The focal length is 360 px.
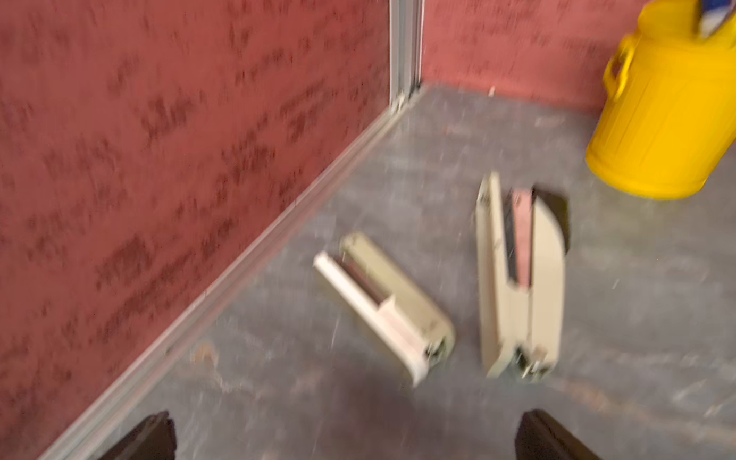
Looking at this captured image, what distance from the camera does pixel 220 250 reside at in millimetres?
329

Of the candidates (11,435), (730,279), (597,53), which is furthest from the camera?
(597,53)

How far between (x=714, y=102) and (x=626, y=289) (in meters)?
0.13

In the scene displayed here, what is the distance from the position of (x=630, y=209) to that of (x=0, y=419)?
1.565ft

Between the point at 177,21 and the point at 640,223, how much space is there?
37.4 centimetres

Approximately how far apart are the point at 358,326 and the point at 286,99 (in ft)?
0.72

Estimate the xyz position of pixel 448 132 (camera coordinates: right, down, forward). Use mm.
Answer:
(86, -102, 401)

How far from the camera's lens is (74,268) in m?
0.22

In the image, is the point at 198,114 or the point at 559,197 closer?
the point at 198,114

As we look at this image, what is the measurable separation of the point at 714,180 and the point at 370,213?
301mm

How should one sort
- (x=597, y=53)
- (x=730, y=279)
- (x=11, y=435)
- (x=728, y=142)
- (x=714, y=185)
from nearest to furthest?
(x=11, y=435), (x=730, y=279), (x=728, y=142), (x=714, y=185), (x=597, y=53)

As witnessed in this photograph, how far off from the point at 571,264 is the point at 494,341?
105 mm

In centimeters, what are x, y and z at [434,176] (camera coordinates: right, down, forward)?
(6.3, -4.9, 35.3)

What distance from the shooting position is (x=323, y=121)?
40.5 cm

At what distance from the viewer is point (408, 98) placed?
1.667 feet

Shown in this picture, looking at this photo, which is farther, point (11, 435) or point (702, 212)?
point (702, 212)

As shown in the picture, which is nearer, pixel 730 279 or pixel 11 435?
pixel 11 435

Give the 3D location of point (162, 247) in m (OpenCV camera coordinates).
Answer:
(-0.164, 0.013, 0.274)

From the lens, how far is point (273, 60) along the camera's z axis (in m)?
0.31

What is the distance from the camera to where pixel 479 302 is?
0.843 feet

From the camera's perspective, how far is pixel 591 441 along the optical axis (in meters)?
0.20

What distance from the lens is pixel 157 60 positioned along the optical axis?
0.738 ft

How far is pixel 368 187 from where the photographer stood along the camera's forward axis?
0.35 meters
